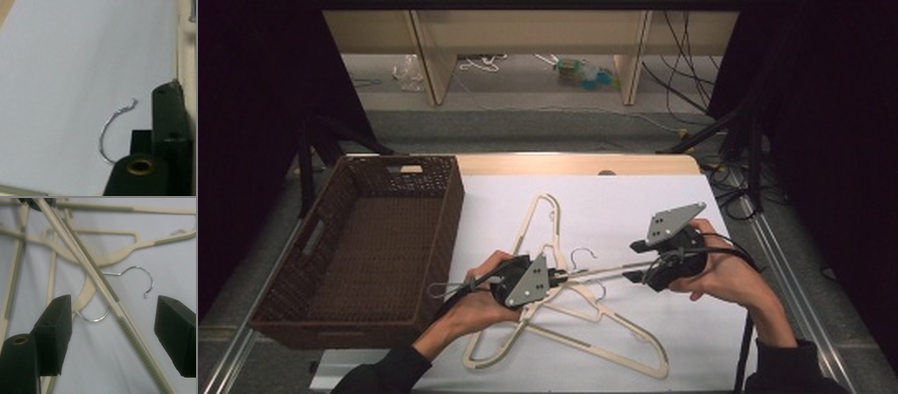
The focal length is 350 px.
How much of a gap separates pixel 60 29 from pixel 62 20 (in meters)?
0.015

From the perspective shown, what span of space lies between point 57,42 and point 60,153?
0.137m

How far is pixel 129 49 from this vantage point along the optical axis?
0.310 metres

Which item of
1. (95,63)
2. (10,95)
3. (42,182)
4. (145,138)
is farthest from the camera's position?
(10,95)

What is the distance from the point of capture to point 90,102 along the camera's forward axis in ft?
0.999

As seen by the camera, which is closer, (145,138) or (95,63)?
(145,138)

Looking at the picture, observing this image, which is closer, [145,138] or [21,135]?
[145,138]

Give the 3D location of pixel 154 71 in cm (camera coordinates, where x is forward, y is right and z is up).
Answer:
(27.9, 4.7, 2.1)

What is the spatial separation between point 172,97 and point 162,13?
229mm

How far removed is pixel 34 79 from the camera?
370 millimetres

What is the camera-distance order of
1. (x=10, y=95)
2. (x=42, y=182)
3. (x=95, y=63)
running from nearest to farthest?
1. (x=42, y=182)
2. (x=95, y=63)
3. (x=10, y=95)

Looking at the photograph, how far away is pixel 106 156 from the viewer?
262mm

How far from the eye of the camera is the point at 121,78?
0.298 meters

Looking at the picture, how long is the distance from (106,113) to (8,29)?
22.8 centimetres

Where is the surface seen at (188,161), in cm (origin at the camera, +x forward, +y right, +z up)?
(7.7, 2.0, -1.4)

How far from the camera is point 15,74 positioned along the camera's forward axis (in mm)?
394

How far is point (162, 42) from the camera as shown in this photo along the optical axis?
0.291m

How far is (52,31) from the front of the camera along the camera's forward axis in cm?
39.9

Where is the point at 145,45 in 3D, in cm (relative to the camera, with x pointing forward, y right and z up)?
(30.1, 4.2, 4.6)

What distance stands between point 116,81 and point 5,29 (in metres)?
0.220

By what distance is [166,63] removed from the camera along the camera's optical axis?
0.907 ft

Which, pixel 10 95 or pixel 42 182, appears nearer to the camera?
pixel 42 182

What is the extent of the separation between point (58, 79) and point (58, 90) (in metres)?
0.015
